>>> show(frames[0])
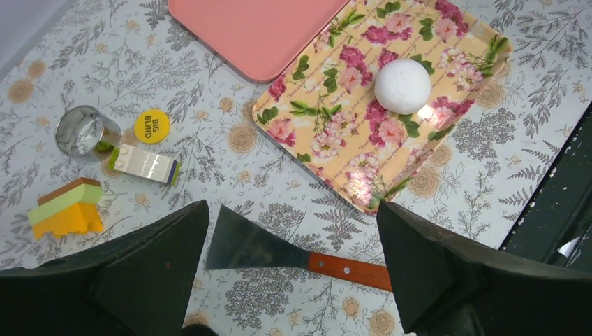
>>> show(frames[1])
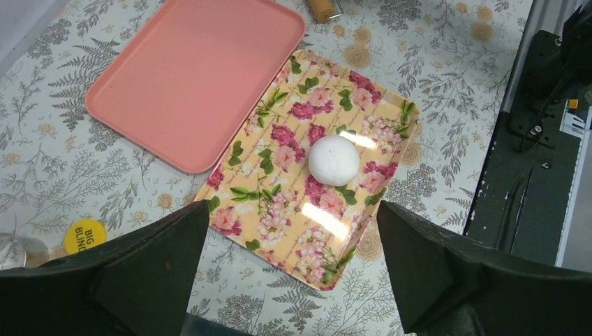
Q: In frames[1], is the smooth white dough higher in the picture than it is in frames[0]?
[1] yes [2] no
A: [2]
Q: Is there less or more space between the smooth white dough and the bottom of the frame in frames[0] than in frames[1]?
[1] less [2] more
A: [2]
